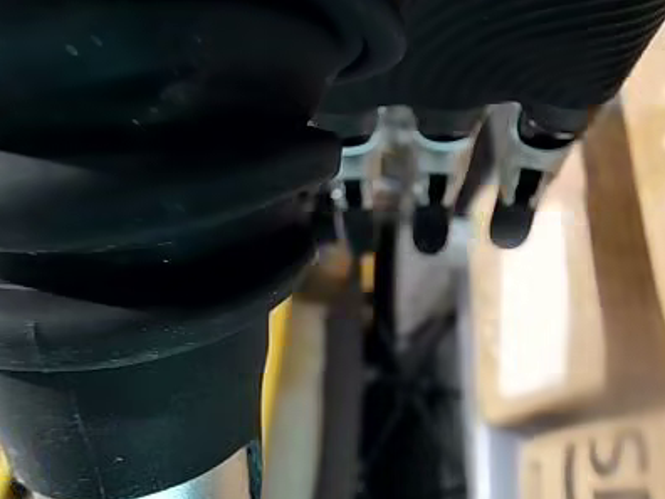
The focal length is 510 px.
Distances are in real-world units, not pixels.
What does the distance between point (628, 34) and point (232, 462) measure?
87 mm

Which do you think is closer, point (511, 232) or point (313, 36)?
point (313, 36)

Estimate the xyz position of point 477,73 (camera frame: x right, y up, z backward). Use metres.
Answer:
(0.023, 0.027, -0.083)

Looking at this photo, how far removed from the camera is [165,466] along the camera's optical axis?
0.07 m

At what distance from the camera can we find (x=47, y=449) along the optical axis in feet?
0.22

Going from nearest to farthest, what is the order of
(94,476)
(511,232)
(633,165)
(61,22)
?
(61,22) < (94,476) < (511,232) < (633,165)

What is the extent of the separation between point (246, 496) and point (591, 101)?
0.09 metres

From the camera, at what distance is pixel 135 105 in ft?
0.17

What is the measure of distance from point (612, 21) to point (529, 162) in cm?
4.8

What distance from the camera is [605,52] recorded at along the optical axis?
0.255ft

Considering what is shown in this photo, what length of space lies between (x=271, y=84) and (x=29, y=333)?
3.7 centimetres

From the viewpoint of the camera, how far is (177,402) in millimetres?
67

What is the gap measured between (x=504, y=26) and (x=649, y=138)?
14.8 centimetres

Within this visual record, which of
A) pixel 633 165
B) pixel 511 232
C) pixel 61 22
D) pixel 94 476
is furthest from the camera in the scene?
pixel 633 165

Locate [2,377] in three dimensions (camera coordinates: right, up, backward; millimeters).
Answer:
(-39, -15, -61)

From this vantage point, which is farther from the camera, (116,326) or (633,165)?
(633,165)

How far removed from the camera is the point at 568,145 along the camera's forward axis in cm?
10.8

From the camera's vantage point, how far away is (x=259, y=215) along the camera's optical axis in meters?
0.07

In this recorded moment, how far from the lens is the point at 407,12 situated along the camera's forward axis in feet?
0.23

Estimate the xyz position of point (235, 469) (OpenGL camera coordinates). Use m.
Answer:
(-0.016, -0.036, -0.079)

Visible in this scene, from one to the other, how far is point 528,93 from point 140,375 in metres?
0.07

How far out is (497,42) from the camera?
76 millimetres

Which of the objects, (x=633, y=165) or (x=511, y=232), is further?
(x=633, y=165)
